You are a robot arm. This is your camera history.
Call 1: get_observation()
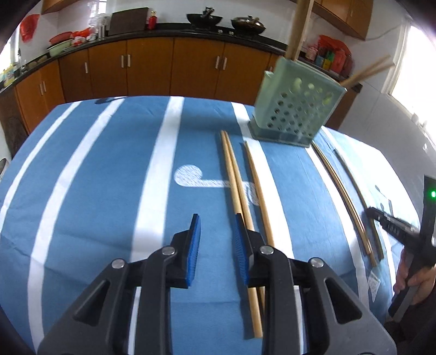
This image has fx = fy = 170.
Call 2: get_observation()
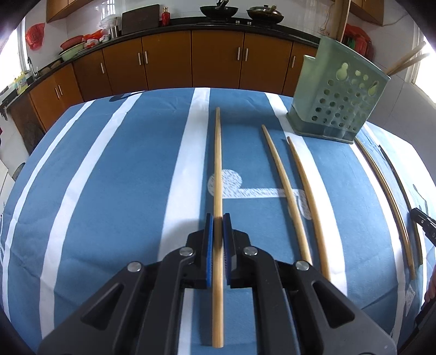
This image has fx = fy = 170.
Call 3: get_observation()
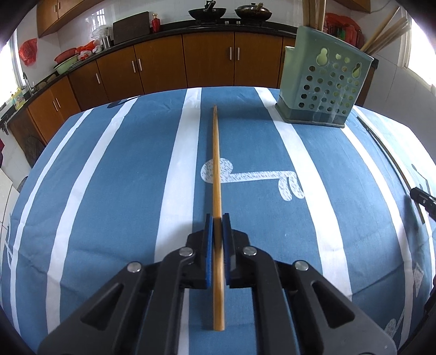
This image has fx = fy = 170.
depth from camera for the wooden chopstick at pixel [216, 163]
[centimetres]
~16.2 cm.
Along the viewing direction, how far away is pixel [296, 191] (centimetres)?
~14.8 cm.
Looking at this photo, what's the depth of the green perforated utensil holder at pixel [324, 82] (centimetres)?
~16.2 cm.
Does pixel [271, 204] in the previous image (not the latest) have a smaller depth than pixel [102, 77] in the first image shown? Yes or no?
Yes.
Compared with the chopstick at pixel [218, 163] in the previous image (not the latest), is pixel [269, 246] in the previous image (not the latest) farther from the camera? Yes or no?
No.
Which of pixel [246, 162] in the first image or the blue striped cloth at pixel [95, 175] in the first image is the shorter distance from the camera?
The blue striped cloth at pixel [95, 175] in the first image.
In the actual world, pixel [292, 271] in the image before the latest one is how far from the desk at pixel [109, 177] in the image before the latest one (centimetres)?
~17.9 cm.
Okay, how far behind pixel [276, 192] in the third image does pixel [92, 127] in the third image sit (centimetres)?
~8.9 cm.
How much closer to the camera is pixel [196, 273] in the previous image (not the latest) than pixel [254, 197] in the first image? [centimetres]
12.6 cm.
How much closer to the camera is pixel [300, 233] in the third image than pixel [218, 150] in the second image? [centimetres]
5.5 cm.
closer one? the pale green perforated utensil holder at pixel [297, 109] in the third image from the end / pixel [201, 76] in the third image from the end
The pale green perforated utensil holder at pixel [297, 109] in the third image from the end.
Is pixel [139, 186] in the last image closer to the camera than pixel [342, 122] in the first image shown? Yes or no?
Yes.
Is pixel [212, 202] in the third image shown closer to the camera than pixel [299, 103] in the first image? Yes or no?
Yes.
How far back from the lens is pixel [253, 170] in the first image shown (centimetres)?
~21.6 cm.
